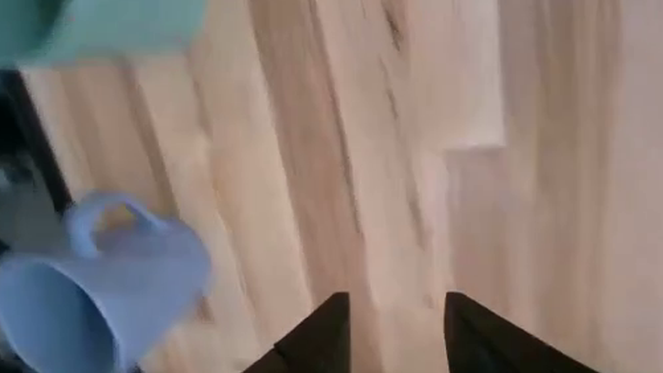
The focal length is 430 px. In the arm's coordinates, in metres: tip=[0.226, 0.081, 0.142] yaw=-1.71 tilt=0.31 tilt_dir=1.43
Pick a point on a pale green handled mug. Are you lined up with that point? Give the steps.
Pale green handled mug: at (16, 33)
Going straight down, the gripper lands at: (459, 183)
Error right in the image ~ -0.203 m
Error up in the image ~ 0.077 m
Image right, in the arm's axes = (cos(yaw), sin(yaw)) = (cos(-1.71), sin(-1.71)) = (-0.139, -0.990)
Image up, in the arm's axes = (-sin(yaw), cos(yaw)) = (0.990, -0.139)
Move = error right * image right + error up * image up = -0.203 * (-0.139, -0.990) + 0.077 * (0.990, -0.139) = (0.104, 0.190) m
Goal = tip + move = (0.226, 0.081) + (0.104, 0.190) = (0.330, 0.271) m
Length of the move = sqrt(0.104**2 + 0.190**2) = 0.217 m
Lined up (within 0.02 m)? 0.217 >= 0.02, so no
